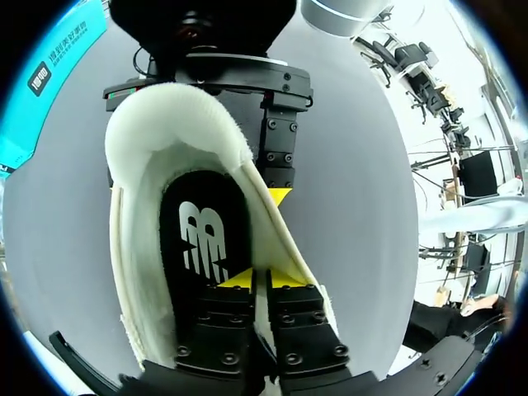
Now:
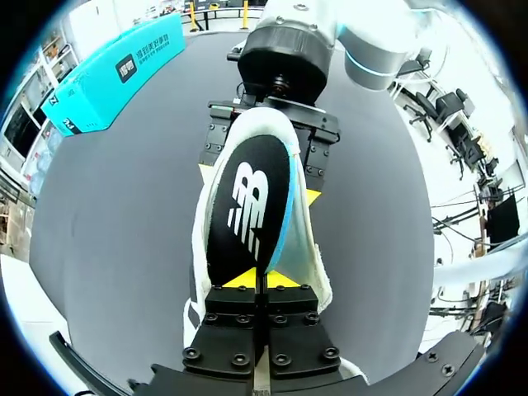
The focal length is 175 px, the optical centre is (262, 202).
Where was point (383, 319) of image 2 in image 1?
[376, 295]
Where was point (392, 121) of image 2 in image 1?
[360, 70]
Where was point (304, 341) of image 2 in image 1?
on the gripper
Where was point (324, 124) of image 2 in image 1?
[287, 83]
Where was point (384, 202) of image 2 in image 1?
[365, 169]
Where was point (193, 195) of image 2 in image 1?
hidden
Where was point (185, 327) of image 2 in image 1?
hidden
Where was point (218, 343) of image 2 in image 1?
on the gripper
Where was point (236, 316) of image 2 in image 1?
on the gripper
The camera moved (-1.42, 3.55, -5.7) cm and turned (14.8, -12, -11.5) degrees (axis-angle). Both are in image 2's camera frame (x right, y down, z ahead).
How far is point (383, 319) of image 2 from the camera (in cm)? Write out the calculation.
Match in image 1: (376, 295)
Lens distortion: too large to triangulate
Estimated depth ≈ 16.2 cm
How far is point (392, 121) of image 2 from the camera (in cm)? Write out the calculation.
Match in image 1: (360, 70)
Lens distortion: too large to triangulate
Estimated depth ≈ 30.7 cm
